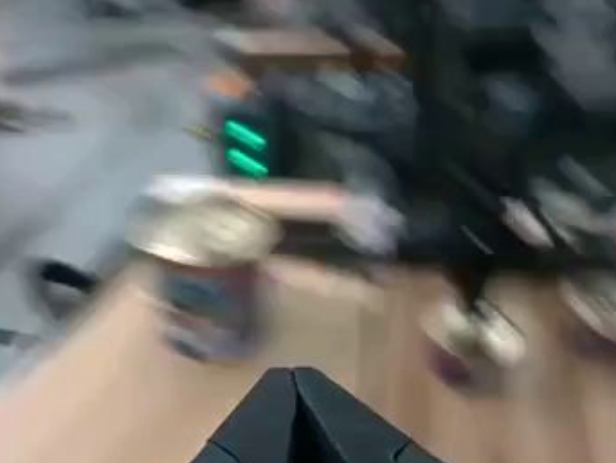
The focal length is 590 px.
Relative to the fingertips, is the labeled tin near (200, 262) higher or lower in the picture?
higher

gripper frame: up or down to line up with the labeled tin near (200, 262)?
down

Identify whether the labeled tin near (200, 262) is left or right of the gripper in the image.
left

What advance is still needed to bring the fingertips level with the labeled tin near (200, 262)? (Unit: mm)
385 millimeters

